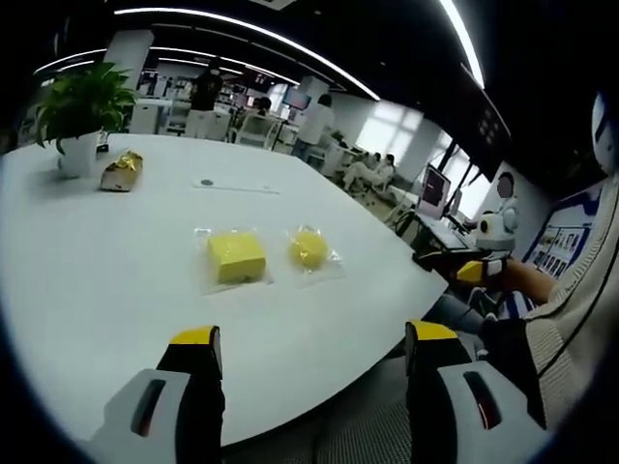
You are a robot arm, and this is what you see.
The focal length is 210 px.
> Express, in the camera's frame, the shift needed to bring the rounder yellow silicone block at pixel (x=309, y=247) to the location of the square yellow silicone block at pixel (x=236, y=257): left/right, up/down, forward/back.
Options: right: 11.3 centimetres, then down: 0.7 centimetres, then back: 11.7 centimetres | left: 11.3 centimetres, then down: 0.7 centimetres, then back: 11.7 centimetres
left: 11.3 centimetres, then down: 0.7 centimetres, then back: 11.7 centimetres
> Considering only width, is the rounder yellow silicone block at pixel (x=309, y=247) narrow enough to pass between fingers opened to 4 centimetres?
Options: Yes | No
No
